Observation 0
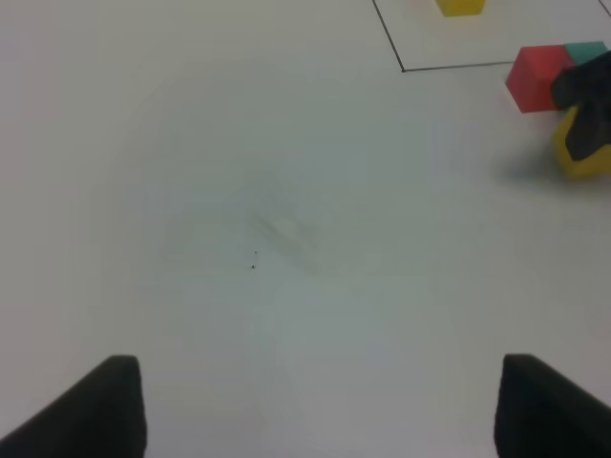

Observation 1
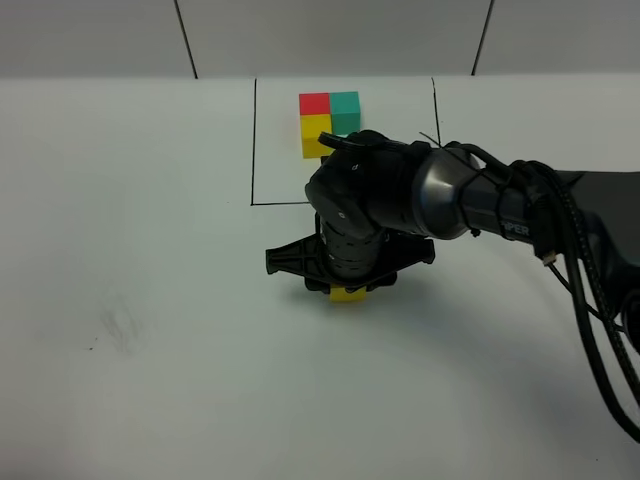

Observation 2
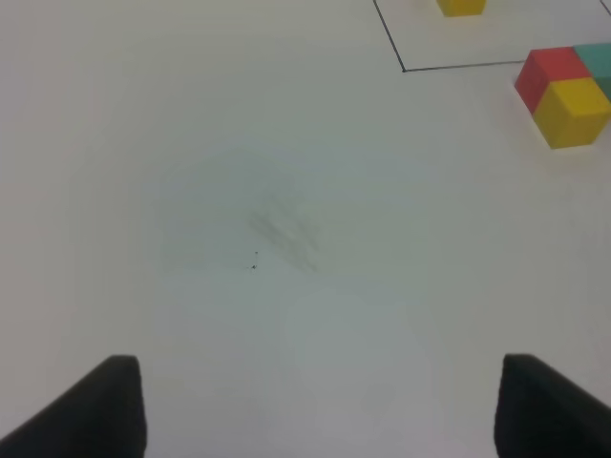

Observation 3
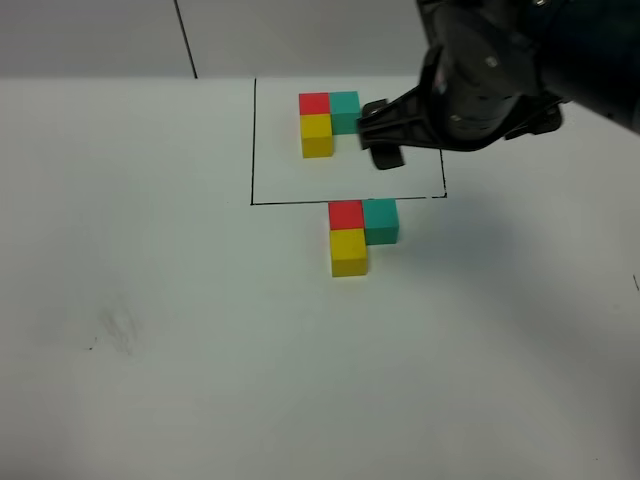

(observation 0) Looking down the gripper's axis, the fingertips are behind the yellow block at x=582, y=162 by 338 millimeters.
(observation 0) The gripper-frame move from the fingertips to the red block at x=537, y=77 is 184 millimeters to the right, 5 millimeters up and 386 millimeters forward.
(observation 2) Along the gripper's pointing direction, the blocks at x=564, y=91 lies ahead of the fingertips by 369 millimeters.
